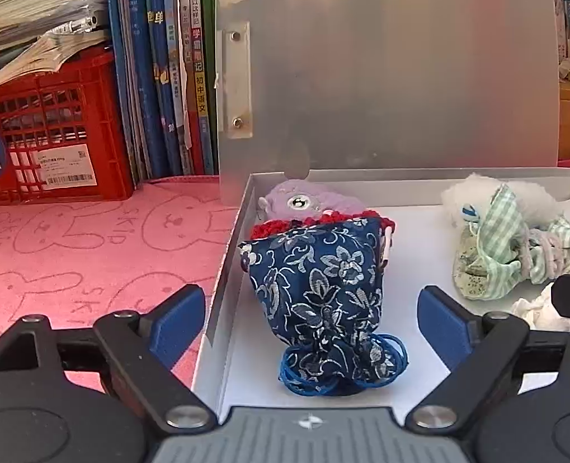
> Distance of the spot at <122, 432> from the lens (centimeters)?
5.7 cm.
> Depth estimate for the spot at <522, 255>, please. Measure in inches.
8.8 in.
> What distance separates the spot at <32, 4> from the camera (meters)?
0.264 m.
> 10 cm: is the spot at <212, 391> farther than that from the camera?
Yes.
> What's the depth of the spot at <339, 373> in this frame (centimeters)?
17.8 cm.
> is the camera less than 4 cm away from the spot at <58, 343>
No.
